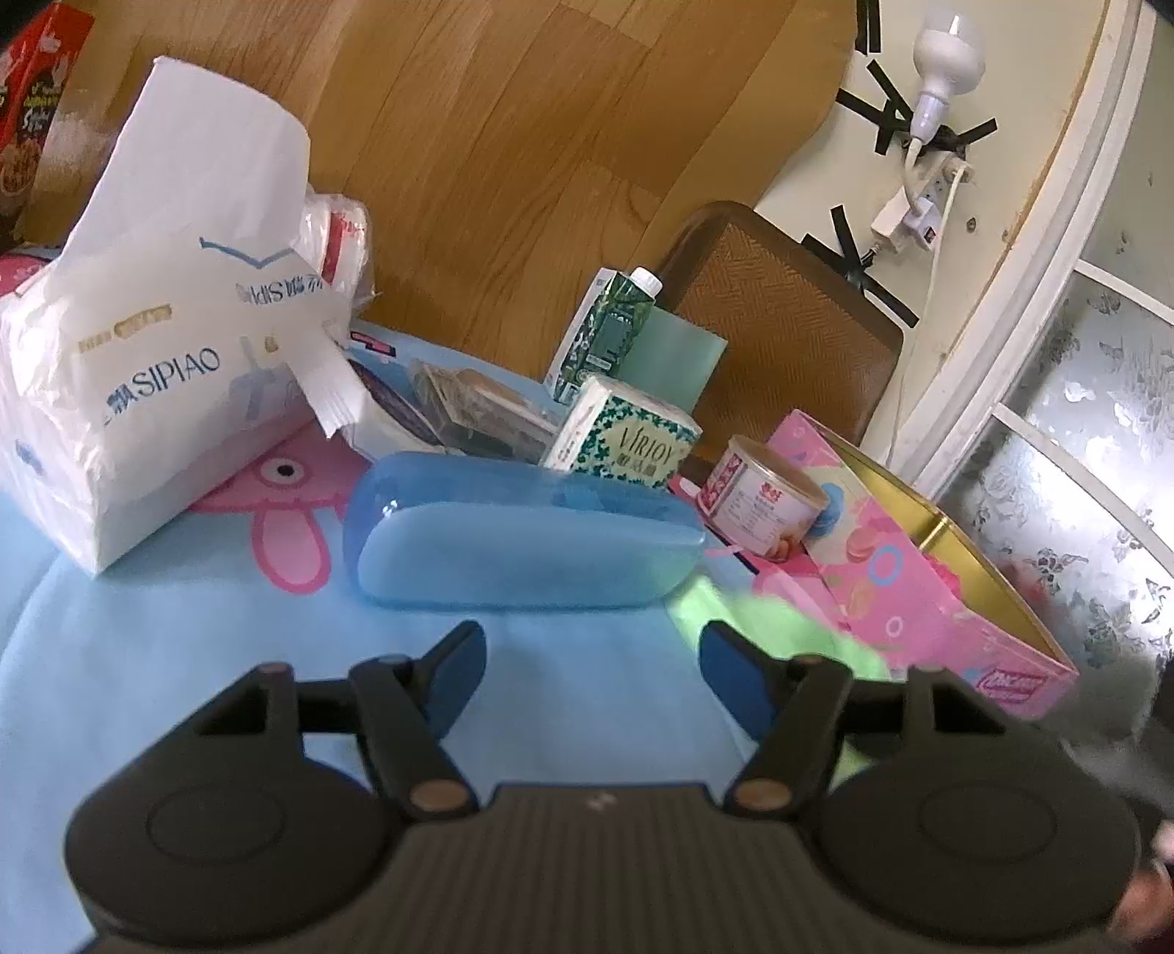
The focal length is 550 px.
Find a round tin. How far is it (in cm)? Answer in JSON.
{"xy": [764, 500], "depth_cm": 35.0}
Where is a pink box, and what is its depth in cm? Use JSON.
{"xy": [927, 575], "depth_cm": 29.7}
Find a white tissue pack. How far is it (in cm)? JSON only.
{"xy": [147, 412], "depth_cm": 11.0}
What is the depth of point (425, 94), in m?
0.334
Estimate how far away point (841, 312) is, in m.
0.546
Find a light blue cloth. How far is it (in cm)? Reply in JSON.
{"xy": [221, 646], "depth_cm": 12.0}
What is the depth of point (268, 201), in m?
0.164
